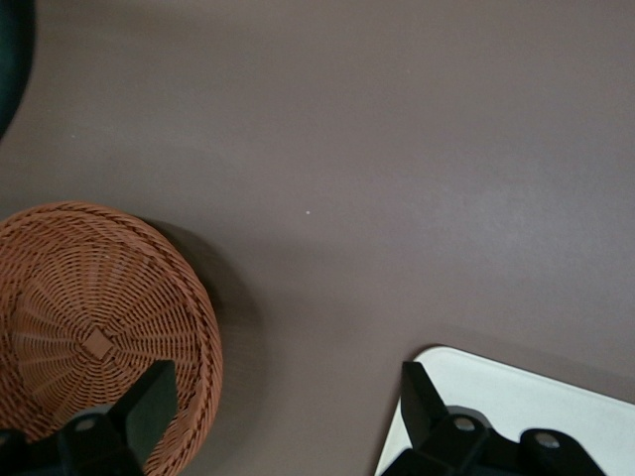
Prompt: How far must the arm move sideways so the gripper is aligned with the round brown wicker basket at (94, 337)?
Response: Left 0.222 meters.

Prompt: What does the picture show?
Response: A round brown wicker basket and a white object with a rounded corner sit on a plain greyish-brown surface, with black gripper parts at the bottom edge.

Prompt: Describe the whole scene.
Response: A plain greyish-brown surface fills most of the view, with a round woven brown basket at the lower left and a flat white object with a rounded corner at the lower right. Two black gripper fingers reach in from the bottom, one over the basket and one over the white object. Part of a dark green curved object shows in the top left corner.

